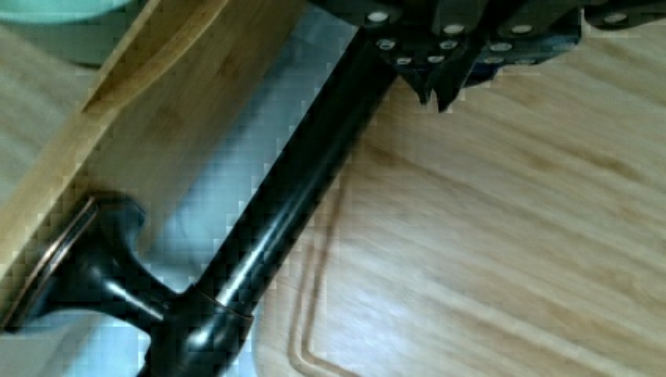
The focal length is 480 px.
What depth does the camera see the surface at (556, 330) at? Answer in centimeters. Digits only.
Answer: 23.7
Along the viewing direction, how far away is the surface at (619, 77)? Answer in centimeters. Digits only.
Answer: 25.9
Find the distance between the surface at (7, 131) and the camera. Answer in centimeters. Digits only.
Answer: 23.9
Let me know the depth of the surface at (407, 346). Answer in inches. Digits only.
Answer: 9.2
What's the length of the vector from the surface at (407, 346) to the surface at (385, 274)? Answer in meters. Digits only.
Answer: 0.036
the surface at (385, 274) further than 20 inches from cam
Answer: No
